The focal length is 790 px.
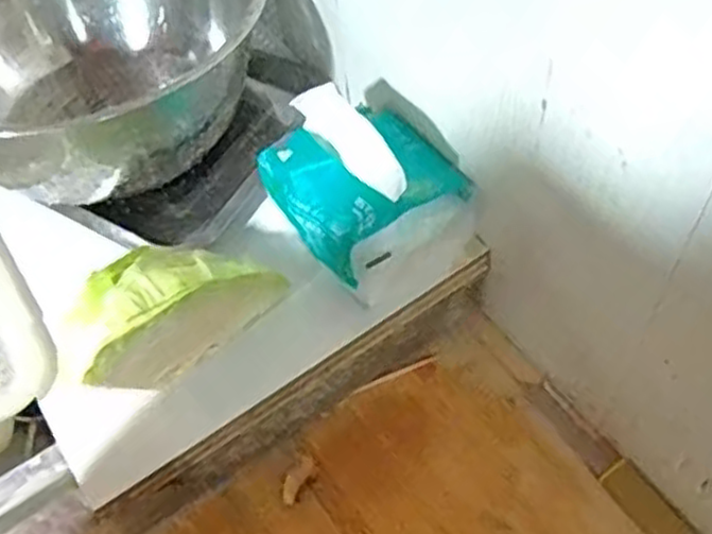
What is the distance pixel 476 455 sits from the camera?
0.55 meters

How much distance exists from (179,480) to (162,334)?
10.7 centimetres

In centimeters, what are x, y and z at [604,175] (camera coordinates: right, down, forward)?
(12.0, -4.4, 37.9)

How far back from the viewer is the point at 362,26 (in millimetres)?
525

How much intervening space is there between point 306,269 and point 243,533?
183 mm

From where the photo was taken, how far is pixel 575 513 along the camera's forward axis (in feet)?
1.67

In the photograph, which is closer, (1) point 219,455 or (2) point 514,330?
(1) point 219,455

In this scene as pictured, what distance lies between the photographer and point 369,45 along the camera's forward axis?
52.9 cm

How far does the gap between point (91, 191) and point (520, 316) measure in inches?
12.15

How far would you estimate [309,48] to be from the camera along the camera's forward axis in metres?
0.62

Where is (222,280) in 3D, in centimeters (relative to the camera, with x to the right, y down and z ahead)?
(-7.8, 0.8, 46.2)

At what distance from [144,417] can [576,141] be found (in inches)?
12.32

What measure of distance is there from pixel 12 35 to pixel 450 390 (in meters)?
0.44

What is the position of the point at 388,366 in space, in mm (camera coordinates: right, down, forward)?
(25, 75, 588)

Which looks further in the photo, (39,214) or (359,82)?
(39,214)

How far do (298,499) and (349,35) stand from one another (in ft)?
1.05

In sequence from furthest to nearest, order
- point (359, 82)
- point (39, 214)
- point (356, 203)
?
point (39, 214)
point (359, 82)
point (356, 203)

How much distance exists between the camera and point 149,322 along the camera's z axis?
441 mm

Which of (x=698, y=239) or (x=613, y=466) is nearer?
(x=698, y=239)

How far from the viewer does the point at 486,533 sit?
51.5 cm

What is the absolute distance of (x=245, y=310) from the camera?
0.51 m

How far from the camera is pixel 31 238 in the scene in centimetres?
71.7

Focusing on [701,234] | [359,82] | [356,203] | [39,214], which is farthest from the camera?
[39,214]
